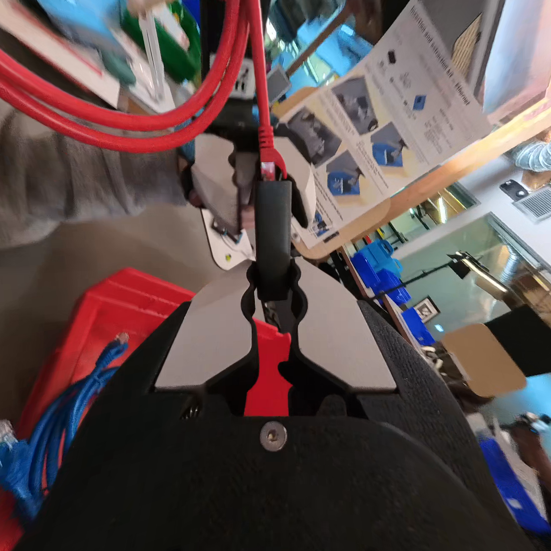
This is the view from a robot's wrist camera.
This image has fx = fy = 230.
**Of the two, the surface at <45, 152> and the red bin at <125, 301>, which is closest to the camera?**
surface at <45, 152>

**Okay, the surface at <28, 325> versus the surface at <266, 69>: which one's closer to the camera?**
surface at <28, 325>

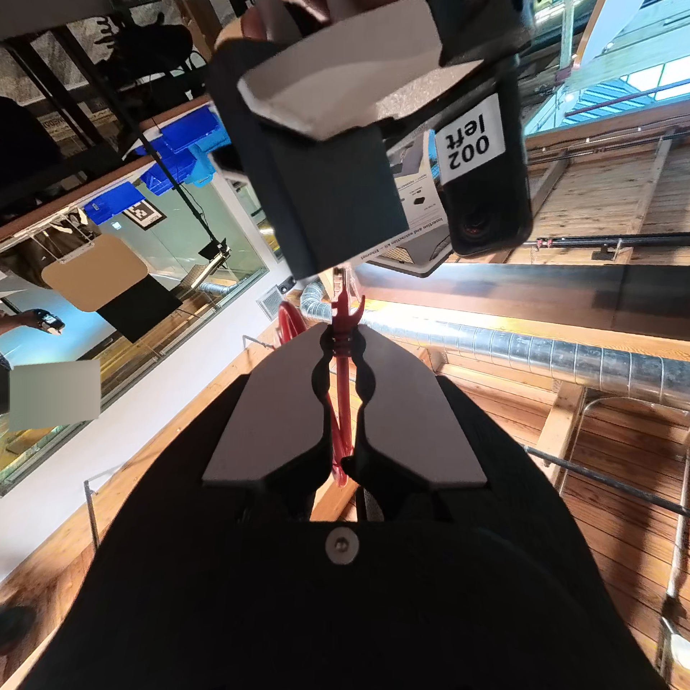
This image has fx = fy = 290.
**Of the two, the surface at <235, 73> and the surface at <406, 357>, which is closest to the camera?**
surface at <235, 73>

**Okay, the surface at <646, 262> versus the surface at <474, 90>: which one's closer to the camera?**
surface at <474, 90>

